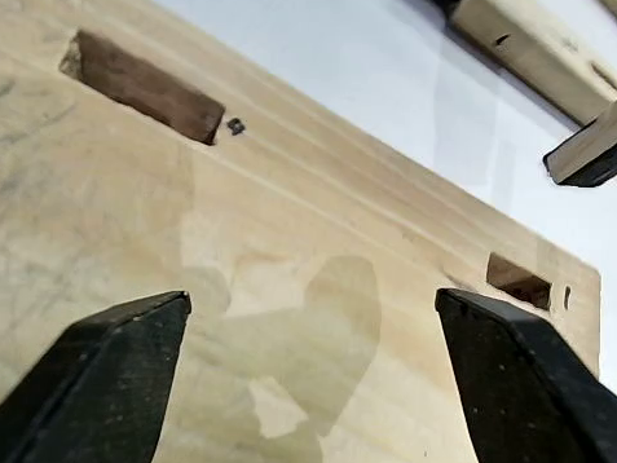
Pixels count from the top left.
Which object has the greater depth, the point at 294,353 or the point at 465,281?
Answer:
point at 465,281
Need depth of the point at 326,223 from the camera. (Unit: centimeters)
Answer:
13.2
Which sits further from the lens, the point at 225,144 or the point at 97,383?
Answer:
point at 225,144
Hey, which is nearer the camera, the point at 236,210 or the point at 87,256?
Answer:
point at 87,256
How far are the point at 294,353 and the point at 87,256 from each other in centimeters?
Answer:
6.2
